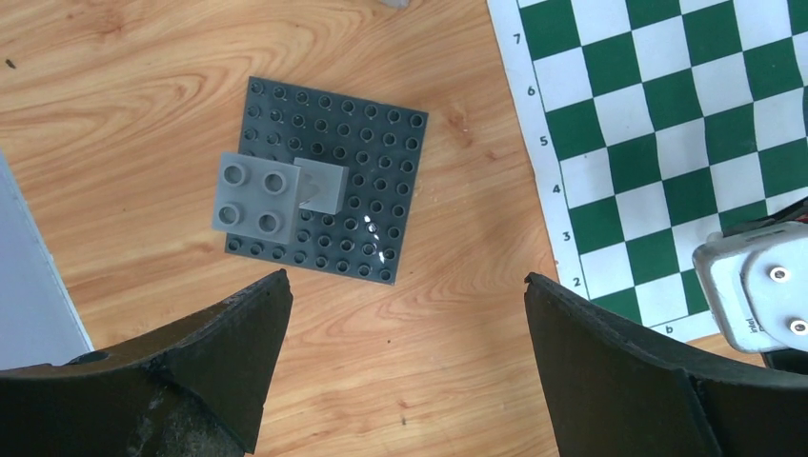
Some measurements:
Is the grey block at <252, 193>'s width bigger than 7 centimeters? nope
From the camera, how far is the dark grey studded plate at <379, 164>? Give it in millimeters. 290
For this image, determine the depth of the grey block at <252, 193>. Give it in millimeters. 161
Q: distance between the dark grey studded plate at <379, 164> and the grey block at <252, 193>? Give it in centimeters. 13.9
